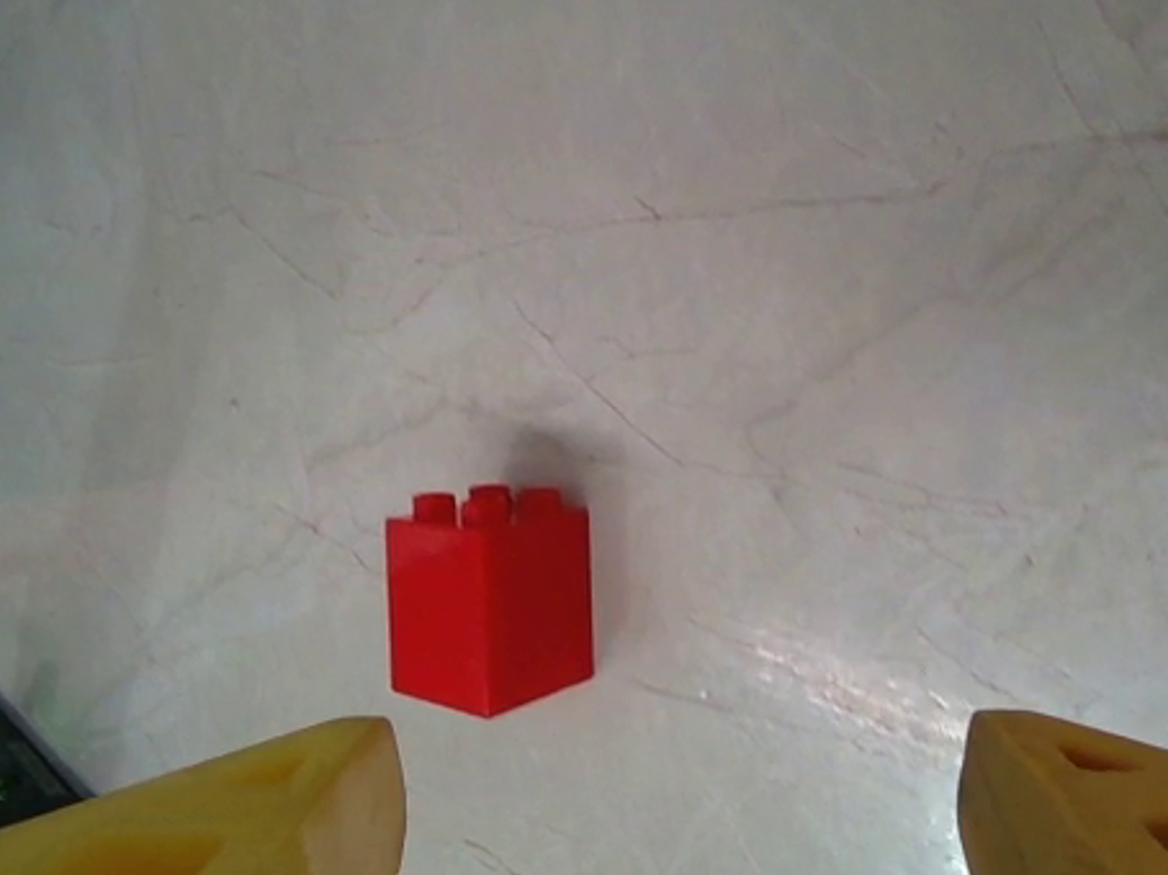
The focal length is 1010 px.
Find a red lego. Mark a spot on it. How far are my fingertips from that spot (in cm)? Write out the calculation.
Where the fingertips would meet: pixel (678, 770), depth ≈ 9.3 cm
Red lego: pixel (487, 585), depth ≈ 20.1 cm
Forward = object depth - fingertip depth = 20.1 - 9.3 = 10.8 cm
Right of the fingertips ≈ -3.6 cm
Down from the fingertips ≈ 0.4 cm
Distance = √(forward² + right² + down²) = √(10.8² + (-3.6)² + 0.4²) = 11.4 cm
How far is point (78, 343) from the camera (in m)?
0.383
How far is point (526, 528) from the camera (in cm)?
20.9
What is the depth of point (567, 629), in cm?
21.9
